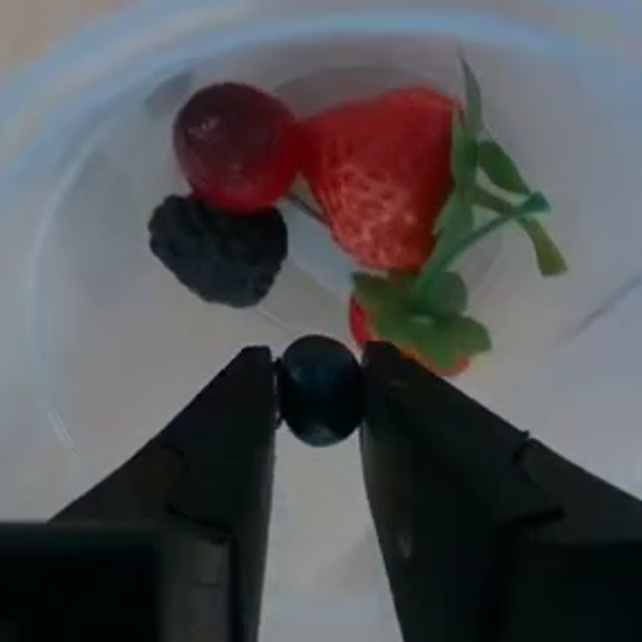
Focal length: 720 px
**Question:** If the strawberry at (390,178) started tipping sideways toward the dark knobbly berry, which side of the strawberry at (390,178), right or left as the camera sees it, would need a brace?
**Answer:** left

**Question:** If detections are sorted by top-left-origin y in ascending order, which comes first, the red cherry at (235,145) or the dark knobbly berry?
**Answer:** the red cherry

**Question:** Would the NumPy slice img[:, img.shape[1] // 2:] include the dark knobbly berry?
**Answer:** no

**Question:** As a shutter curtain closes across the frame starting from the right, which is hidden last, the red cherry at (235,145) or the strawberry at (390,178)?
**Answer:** the red cherry

